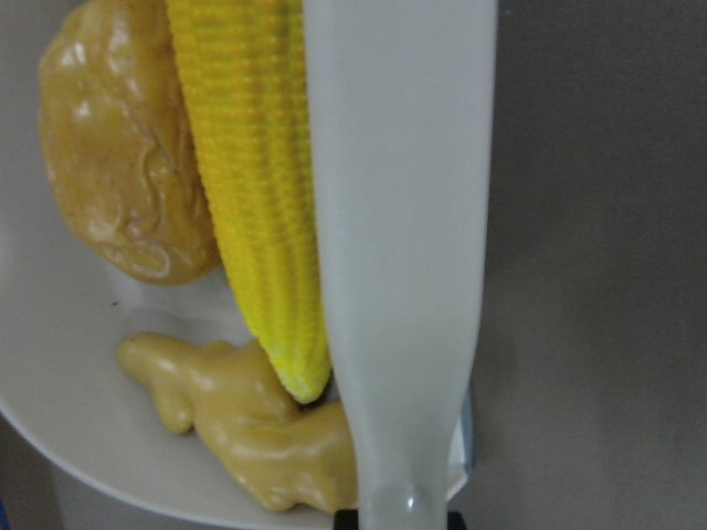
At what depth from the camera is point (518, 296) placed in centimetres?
17.5

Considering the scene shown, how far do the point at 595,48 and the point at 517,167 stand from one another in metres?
0.040

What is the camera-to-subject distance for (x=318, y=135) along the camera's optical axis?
10.0cm

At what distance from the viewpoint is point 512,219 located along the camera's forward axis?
0.169 m

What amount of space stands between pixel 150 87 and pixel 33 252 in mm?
106

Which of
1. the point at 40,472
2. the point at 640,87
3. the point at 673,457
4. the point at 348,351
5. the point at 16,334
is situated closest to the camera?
the point at 348,351

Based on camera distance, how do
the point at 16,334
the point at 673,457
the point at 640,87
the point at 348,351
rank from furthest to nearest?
the point at 16,334 > the point at 673,457 > the point at 640,87 > the point at 348,351

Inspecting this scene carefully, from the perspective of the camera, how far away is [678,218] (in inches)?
5.96

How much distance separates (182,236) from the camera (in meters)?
0.164

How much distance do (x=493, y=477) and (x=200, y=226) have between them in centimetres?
14.4

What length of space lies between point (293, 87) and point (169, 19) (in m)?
0.042

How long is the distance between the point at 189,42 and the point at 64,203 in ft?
0.234

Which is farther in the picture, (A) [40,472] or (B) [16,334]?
(A) [40,472]

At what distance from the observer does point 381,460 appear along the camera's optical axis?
0.378ft

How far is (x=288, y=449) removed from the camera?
180mm

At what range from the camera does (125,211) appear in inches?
6.22

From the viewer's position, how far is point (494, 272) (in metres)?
0.176

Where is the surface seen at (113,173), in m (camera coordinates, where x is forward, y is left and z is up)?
(0.153, 0.072, 0.027)

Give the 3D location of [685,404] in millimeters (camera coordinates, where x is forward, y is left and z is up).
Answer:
(165, -107, -46)

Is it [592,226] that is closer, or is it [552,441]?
[592,226]

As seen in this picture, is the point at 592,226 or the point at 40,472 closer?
the point at 592,226

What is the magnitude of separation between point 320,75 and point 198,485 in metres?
0.167

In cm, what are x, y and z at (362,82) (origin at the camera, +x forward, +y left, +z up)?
(9.4, -0.1, 3.3)
